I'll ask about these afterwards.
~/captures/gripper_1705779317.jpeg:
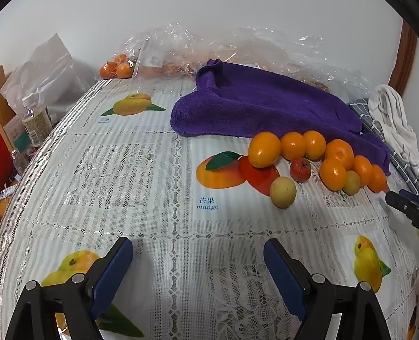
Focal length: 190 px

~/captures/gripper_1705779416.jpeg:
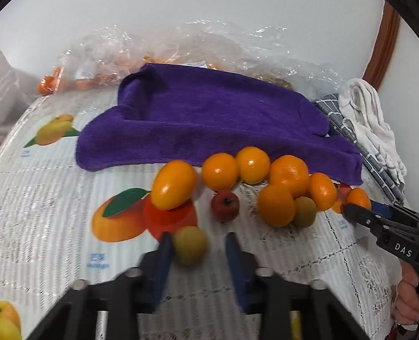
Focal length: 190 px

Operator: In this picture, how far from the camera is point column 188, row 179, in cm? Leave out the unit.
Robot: 13.4
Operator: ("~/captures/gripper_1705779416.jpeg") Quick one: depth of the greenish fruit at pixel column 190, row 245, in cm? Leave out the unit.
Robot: 10.5
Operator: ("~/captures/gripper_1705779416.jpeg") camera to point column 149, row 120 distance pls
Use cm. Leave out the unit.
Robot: 20.5
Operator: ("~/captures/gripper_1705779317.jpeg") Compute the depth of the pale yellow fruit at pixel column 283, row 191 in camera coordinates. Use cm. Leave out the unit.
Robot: 14.0
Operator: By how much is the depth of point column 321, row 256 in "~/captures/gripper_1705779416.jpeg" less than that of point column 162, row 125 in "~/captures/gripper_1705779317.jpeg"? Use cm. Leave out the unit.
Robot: 7.0
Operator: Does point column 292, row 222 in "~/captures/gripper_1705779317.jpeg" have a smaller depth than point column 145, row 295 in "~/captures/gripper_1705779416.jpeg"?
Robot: no
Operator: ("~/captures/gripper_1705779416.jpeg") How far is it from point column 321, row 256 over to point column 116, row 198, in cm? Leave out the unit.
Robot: 19.0
